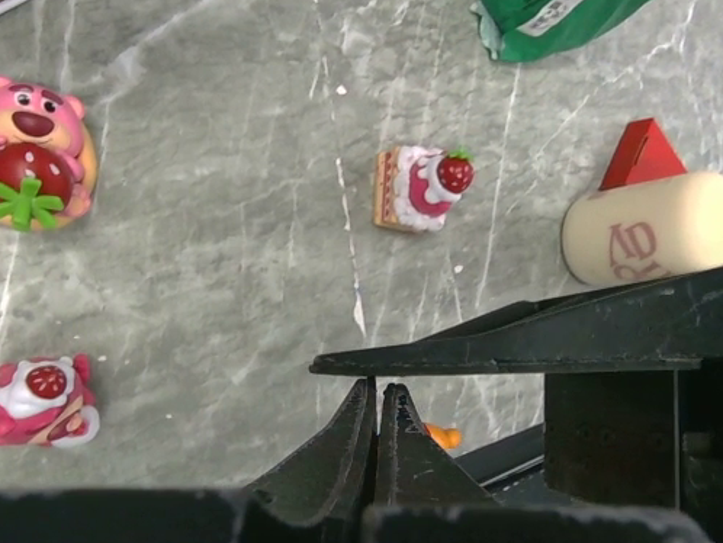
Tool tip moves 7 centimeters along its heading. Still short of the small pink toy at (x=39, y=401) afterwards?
no
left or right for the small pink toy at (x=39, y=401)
left
